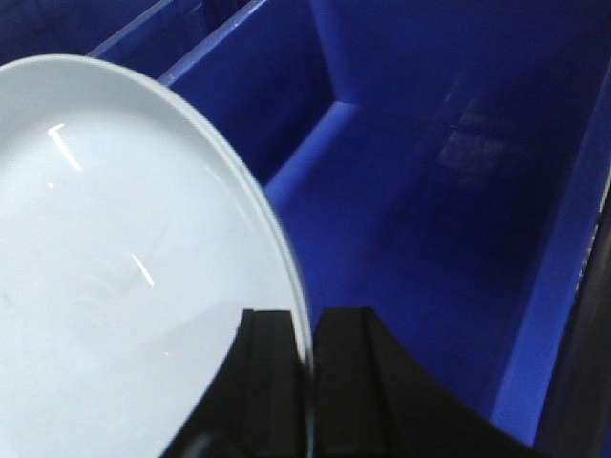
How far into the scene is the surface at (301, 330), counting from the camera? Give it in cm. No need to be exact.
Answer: 11 cm
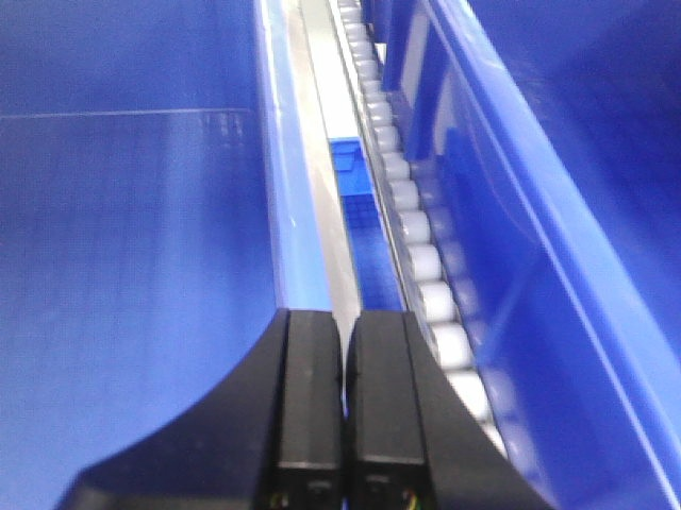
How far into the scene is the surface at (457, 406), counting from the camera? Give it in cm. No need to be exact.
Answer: 9 cm
